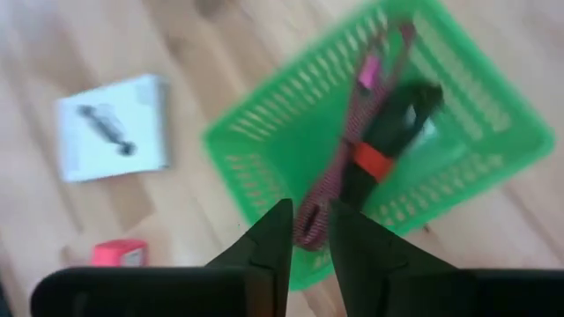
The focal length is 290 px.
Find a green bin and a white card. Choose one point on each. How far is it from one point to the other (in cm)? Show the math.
Green bin: pixel (270, 142), depth ~ 22.4 cm
White card: pixel (112, 144), depth ~ 26.3 cm
Gap in the image plane ~ 14.8 cm
Depth gap = 26.3 - 22.4 = 3.9 cm
Straight-line distance = sqrt(gap in the image plane**2 + depth gap**2) = sqrt(14.8**2 + 3.9**2) = 15.3 cm
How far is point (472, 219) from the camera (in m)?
0.186
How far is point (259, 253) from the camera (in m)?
0.064
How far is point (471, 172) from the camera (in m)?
0.152
